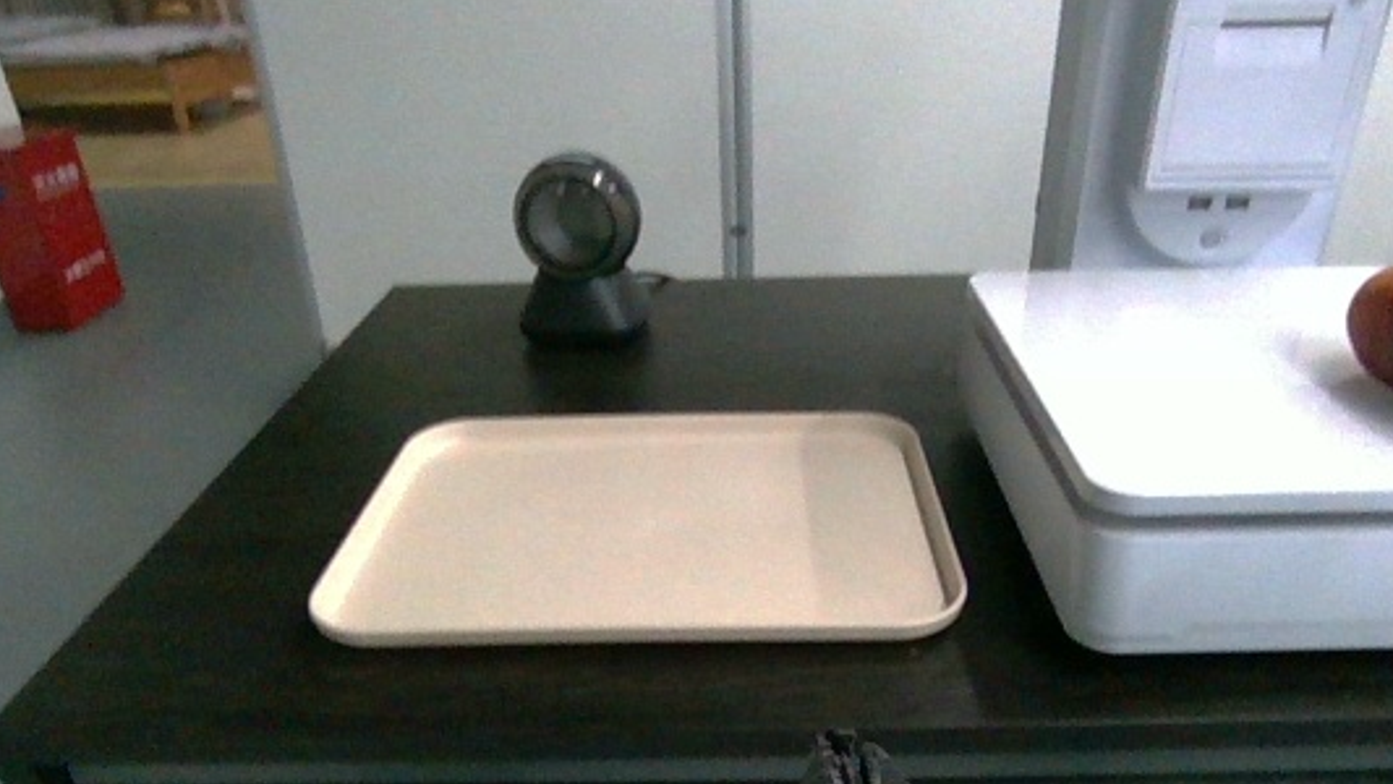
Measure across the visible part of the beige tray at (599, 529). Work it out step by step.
Actual size ≈ 30.0 cm
Edge pixels: (350, 532), (943, 525)
Size in the image = √((943 - 350)² + (532 - 525)²) = 593 px
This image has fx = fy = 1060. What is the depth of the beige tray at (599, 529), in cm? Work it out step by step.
Depth = focal length × actual size / size in the image = 1060 × 30.0 / 593 = 53.6 cm
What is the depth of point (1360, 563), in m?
0.40
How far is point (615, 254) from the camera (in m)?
0.76
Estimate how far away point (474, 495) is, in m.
0.58
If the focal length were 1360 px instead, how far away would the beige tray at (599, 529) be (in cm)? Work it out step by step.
Depth = focal length × actual size / size in the image = 1360 × 30.0 / 593 = 68.8 cm
